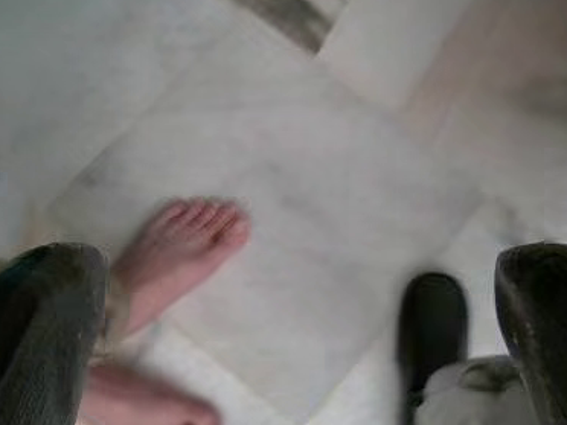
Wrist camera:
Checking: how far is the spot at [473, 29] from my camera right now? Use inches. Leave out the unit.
26.3

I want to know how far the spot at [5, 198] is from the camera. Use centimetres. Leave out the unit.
72.7

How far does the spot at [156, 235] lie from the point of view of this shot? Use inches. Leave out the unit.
26.2

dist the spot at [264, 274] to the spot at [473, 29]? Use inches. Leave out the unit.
13.6

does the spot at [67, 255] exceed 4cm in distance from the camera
Yes.

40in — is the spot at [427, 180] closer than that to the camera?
Yes.

